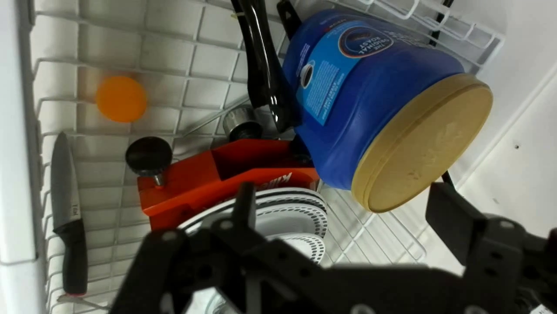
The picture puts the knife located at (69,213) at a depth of 29.5 cm.
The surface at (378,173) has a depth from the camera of 24.3 cm.
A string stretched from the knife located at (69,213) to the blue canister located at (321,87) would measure 25.6 cm.
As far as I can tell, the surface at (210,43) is 28.8 cm from the camera.
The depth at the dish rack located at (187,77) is 29.9 cm.
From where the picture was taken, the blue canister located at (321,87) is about 26.6 cm away.
